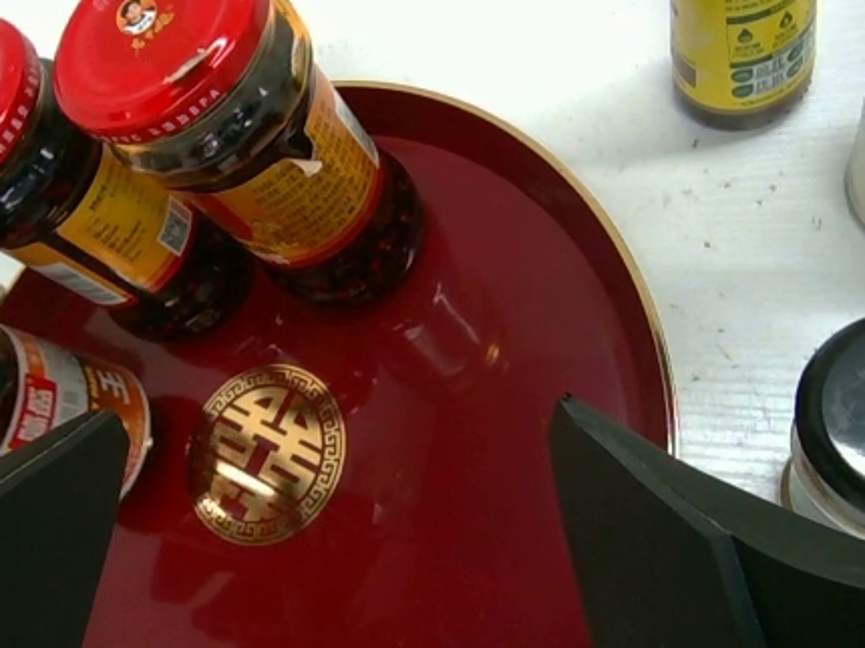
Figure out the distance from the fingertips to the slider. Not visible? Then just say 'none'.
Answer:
none
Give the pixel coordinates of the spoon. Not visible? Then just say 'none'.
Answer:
none
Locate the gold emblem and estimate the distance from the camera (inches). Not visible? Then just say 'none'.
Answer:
<266, 451>, 12.0 inches
